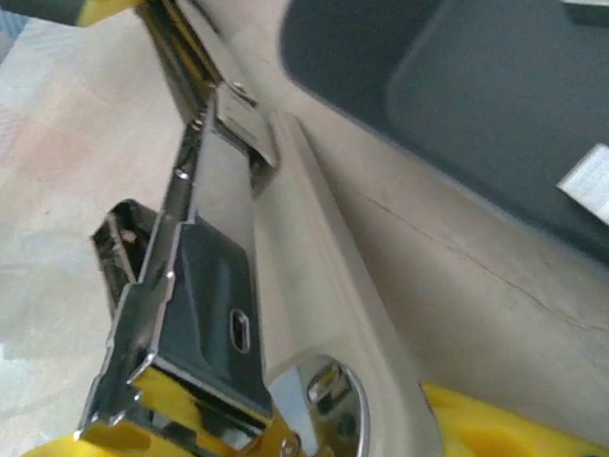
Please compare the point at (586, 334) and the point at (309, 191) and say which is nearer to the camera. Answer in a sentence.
The point at (586, 334) is nearer.
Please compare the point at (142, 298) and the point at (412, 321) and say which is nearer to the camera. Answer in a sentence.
The point at (142, 298) is nearer.
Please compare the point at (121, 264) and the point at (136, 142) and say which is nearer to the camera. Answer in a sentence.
The point at (121, 264) is nearer.
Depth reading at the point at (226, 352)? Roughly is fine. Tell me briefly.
7 centimeters, roughly.
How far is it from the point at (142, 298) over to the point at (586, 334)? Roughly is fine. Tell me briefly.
Straight line: 8 centimeters.
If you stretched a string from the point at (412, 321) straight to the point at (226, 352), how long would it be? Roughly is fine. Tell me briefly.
Approximately 7 centimeters.
